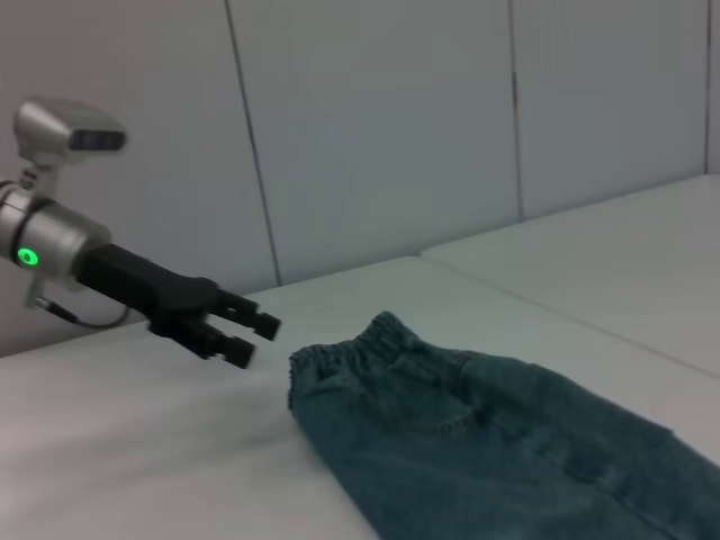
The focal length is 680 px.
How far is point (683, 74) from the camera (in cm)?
109.9
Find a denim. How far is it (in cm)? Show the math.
Position in the image: (451, 444)
Opposite edges: (300, 426), (657, 426)
Size in pixels = 657 − 300 = 357 px
Physical size ≈ 26.1 cm
Distance = focal length × physical size / size in pixels = 680 × 26.1 / 357 = 49.7 cm
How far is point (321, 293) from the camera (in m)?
0.864
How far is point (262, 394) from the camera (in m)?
0.618
